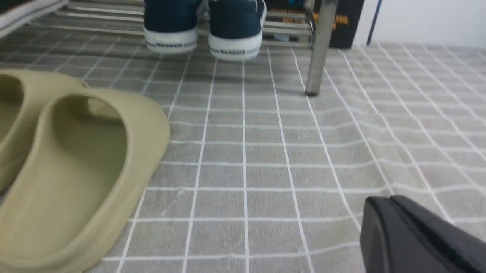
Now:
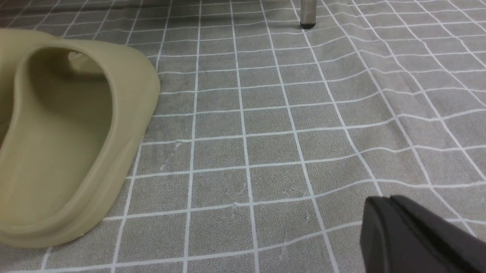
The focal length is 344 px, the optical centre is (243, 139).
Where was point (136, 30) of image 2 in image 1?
[153, 81]
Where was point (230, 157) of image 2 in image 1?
[230, 208]
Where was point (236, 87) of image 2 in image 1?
[241, 142]
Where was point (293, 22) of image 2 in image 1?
[298, 89]
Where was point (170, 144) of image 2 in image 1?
[174, 190]
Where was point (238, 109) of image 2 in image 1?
[241, 163]
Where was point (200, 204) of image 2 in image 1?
[197, 253]
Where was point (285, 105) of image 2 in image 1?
[286, 164]
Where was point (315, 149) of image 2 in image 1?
[311, 208]
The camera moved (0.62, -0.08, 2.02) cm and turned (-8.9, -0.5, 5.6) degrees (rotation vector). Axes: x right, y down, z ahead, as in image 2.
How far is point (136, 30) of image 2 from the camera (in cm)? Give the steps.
Match in image 1: (153, 81)
Lens distortion: small
Corrected for the turn = (153, 81) rotated by (8.9, 0.5, -5.6) degrees = (145, 34)
Disparity in x = 145 − 136 = 9 px, too small to triangulate
Depth ≈ 49.4 cm
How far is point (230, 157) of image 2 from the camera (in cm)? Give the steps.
Match in image 1: (230, 208)
Lens distortion: small
Corrected for the turn = (230, 208) rotated by (8.9, 0.5, -5.6) degrees = (237, 155)
Disparity in x = 237 − 230 = 7 px, too small to triangulate
Depth ≈ 30.7 cm
